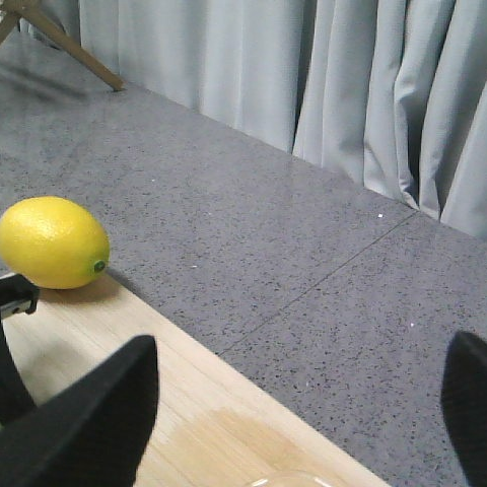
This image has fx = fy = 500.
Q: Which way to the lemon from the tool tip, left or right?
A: left
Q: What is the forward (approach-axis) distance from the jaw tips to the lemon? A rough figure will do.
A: 9 inches
